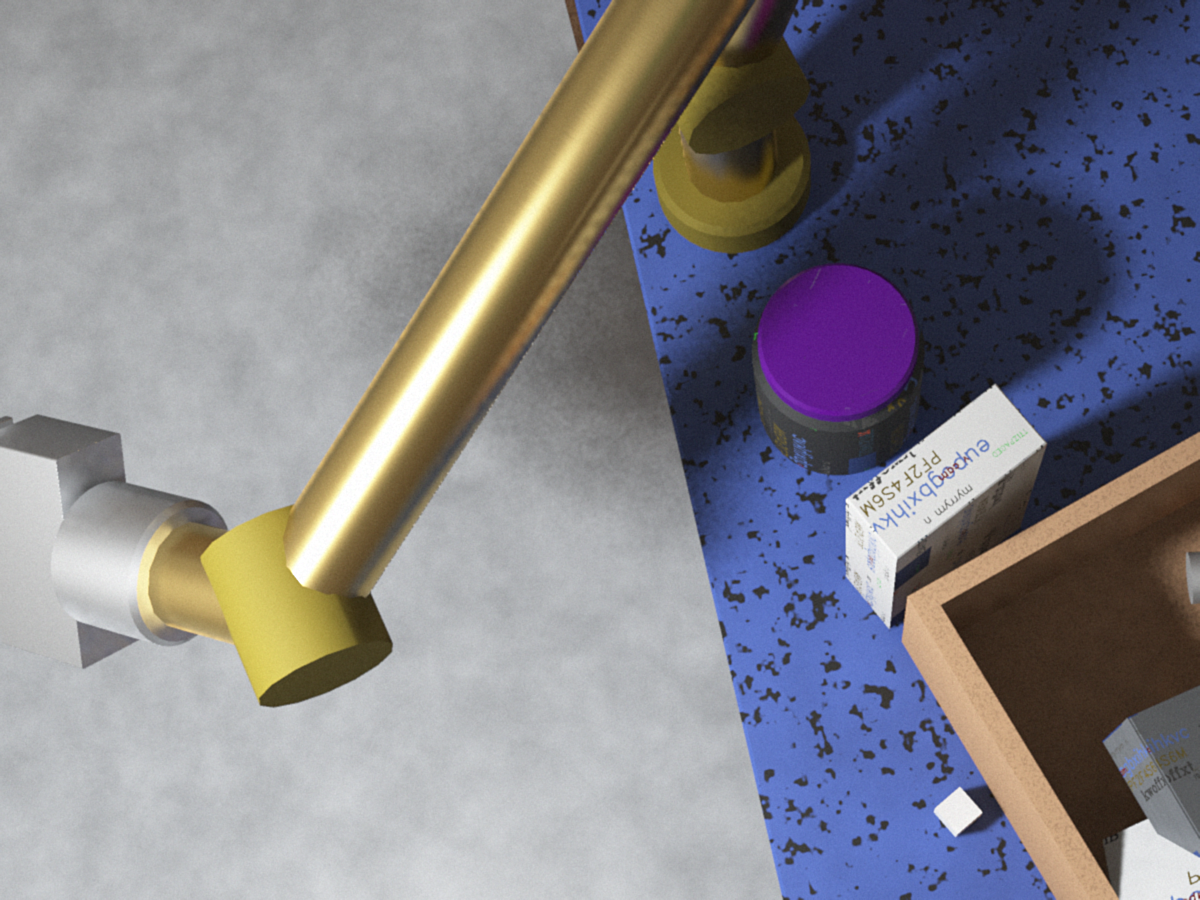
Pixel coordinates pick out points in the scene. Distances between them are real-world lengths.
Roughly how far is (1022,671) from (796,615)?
123 mm

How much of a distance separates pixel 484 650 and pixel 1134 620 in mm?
889

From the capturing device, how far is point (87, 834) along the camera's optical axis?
2009 millimetres

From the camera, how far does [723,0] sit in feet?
3.117

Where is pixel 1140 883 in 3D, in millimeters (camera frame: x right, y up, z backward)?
(251, -201, -1069)

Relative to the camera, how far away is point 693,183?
127.3cm

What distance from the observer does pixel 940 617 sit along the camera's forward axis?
1113 mm

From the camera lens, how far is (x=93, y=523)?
109.5 centimetres

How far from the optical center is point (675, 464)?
2043 mm

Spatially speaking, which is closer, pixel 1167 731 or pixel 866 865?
pixel 1167 731

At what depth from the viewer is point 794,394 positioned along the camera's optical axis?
45.52 inches

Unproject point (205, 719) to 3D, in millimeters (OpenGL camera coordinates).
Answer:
(-347, -237, -2025)

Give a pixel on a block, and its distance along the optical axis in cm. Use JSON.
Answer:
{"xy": [957, 812], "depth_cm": 118.9}

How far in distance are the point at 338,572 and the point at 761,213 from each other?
0.363 m

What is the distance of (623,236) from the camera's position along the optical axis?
2.104 m

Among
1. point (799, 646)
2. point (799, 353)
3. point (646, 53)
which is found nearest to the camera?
point (646, 53)

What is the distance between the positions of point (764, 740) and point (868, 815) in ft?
0.221

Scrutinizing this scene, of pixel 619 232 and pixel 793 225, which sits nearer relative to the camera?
pixel 793 225
